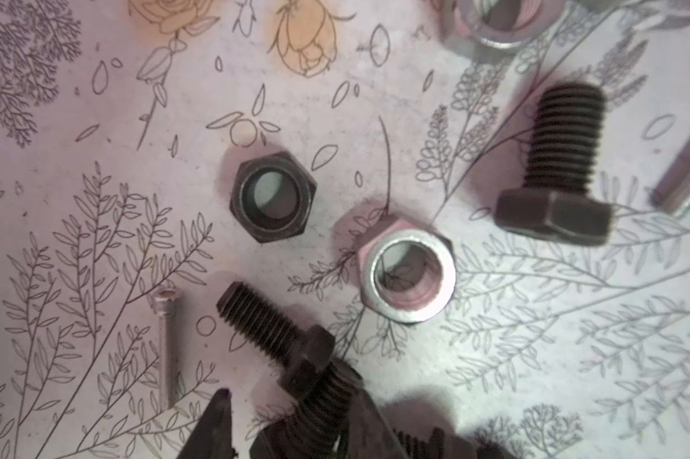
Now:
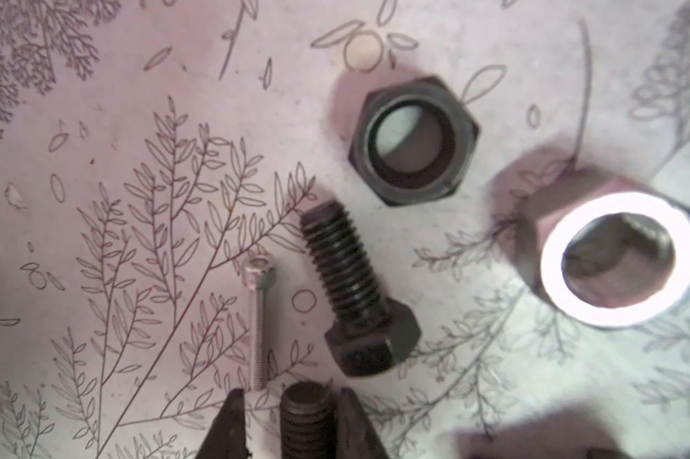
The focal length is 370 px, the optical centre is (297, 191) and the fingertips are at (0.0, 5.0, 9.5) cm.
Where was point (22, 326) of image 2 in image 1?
out of view
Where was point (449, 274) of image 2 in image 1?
[314, 295]
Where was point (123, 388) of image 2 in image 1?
[40, 426]
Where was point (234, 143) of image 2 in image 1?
[148, 198]
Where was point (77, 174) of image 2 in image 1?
[10, 225]
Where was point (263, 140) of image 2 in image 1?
[171, 195]
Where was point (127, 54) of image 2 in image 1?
[62, 128]
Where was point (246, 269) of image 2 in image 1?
[155, 299]
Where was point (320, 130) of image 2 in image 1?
[215, 188]
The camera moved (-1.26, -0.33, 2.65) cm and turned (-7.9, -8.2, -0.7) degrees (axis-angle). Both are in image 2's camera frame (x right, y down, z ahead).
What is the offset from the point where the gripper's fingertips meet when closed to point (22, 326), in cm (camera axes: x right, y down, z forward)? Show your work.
Same point in image 1: out of view, so can't triangulate
Depth ≈ 11.3 cm
Right of the camera ≈ -8.4 cm
Down from the camera ≈ 3.8 cm
From the fingertips = (right, down, depth) − fingertips = (-8.4, 3.8, 11.3) − (0.0, 5.0, 9.5) = (-8.4, -1.2, 1.8) cm
Between the fingers? no
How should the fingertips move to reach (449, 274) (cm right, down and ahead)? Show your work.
Same point in image 1: (314, 295)
Lens distortion: small
With the camera's turn undone = (314, 295) rotated by (7.9, 8.2, 0.7) degrees = (366, 243)
Parallax in x = 366 − 449 = -83 px
Pixels from centre = 366 − 297 = 69 px
Depth = (focal length × move right − pixels from centre × move ahead) / parallax = (370 × (-1.26) − 69 × 2.65) / (-83) = (-466.2 − 182.85) / (-83) = -649.05 / (-83) = 7.8 cm
Right of the camera ≈ 3.2 cm
Down from the camera ≈ 1.6 cm
From the fingertips = (right, down, depth) − fingertips = (3.2, 1.6, 7.8) − (0.0, 5.0, 9.5) = (3.2, -3.4, -1.7) cm
Between the fingers? no
